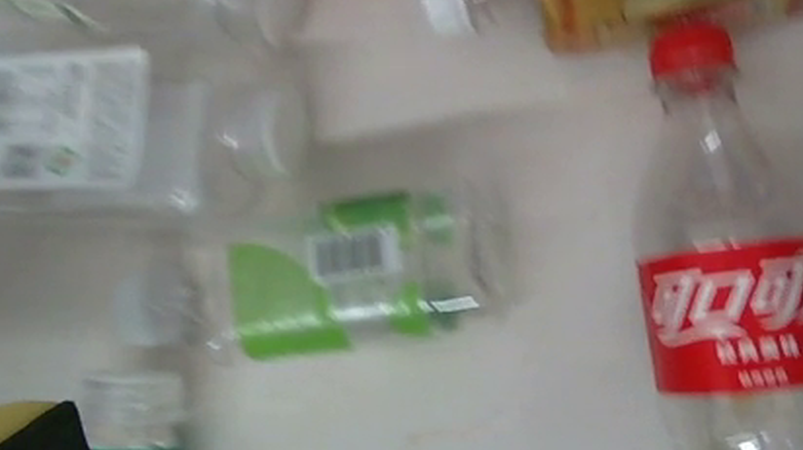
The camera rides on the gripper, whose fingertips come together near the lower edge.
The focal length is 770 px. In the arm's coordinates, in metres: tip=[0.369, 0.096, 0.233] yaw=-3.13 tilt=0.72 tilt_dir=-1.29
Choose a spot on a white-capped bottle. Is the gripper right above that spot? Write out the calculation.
White-capped bottle: at (104, 131)
Where the gripper would land: (581, 372)
Offset right in the picture ~ -0.188 m
Offset up in the picture ~ 0.096 m
Picture right, in the arm's axes = (cos(yaw), sin(yaw)) = (cos(-3.13), sin(-3.13)) = (-1.000, -0.012)
Picture up, in the arm's axes = (-sin(yaw), cos(yaw)) = (0.012, -1.000)
Move = offset right * picture right + offset up * picture up = -0.188 * (-1.000, -0.012) + 0.096 * (0.012, -1.000) = (0.189, -0.094) m
Goal = tip + move = (0.369, 0.096) + (0.189, -0.094) = (0.558, 0.002) m
Distance to move = sqrt(0.189**2 + (-0.094)**2) = 0.211 m
Lined up (within 0.02 m)? 0.211 >= 0.02, so no
